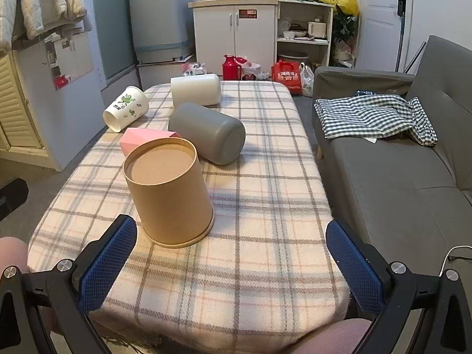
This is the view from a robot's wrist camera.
| the brown paper cup located at 169,190 distance from lens | 7.3 inches |
| length (the brown paper cup located at 169,190) | 4.8 inches |
| the grey cup located at 209,137 z distance from camera | 11.7 inches |
